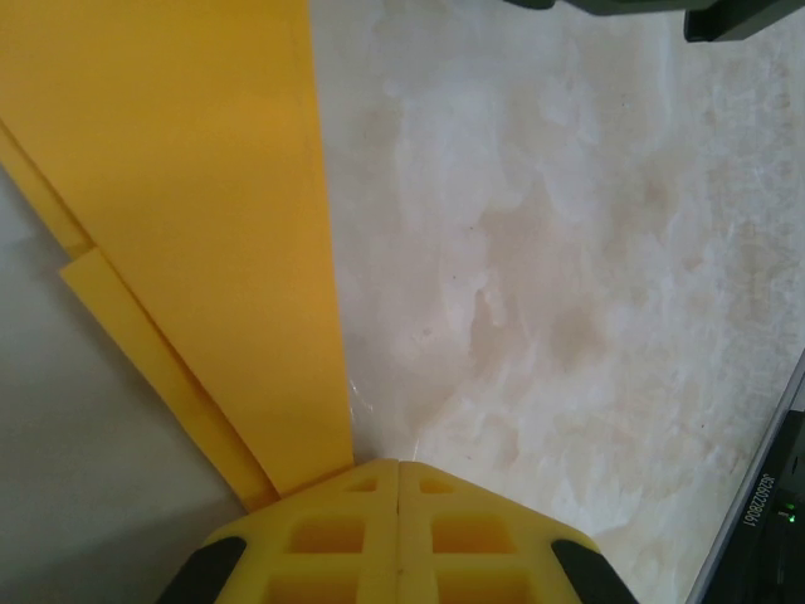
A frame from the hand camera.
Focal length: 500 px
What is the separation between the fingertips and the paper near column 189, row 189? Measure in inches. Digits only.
2.5
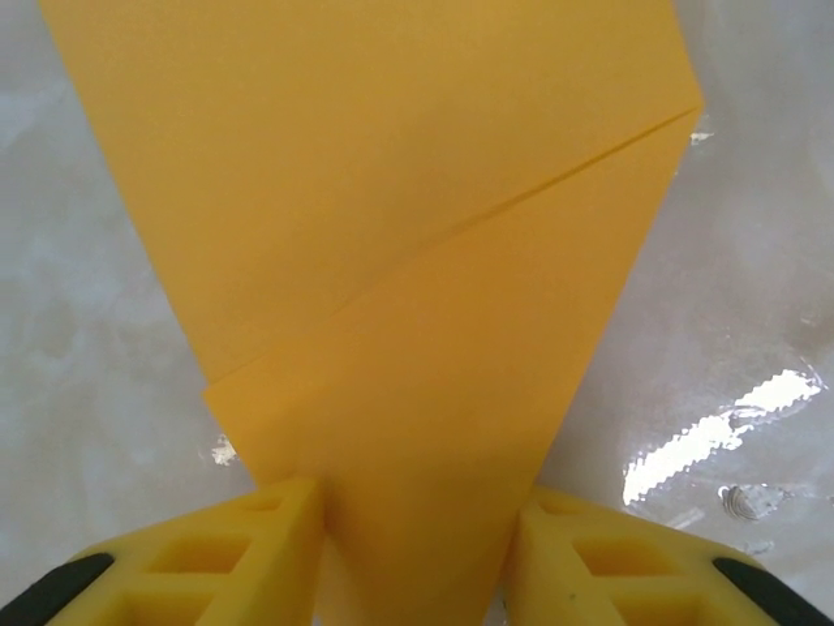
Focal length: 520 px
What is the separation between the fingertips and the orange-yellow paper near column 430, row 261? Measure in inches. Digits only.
1.8
